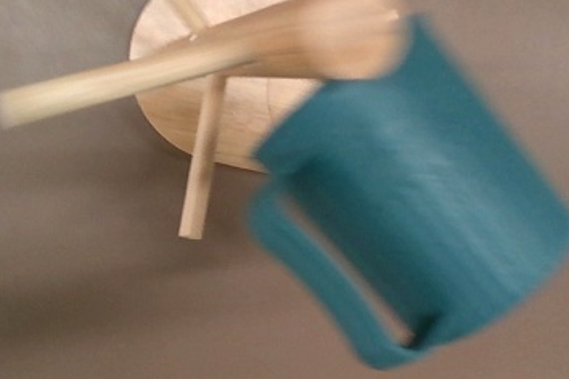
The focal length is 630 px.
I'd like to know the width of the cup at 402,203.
Something like 0.081 metres.
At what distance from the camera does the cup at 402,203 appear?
It's about 0.193 metres away.
